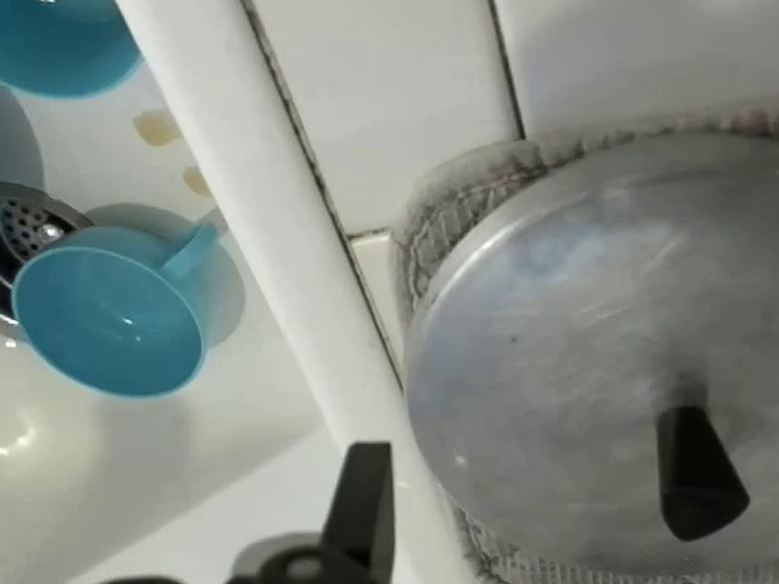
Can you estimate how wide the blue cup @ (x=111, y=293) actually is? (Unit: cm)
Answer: roughly 10.0 centimetres
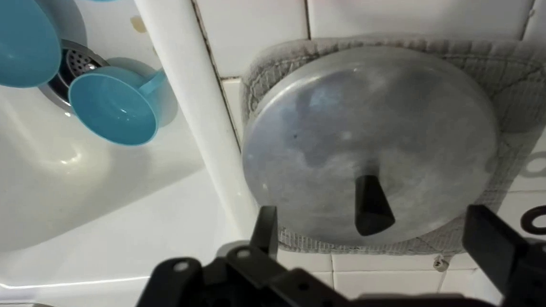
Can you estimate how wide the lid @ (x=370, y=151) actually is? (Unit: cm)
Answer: roughly 14.1 centimetres
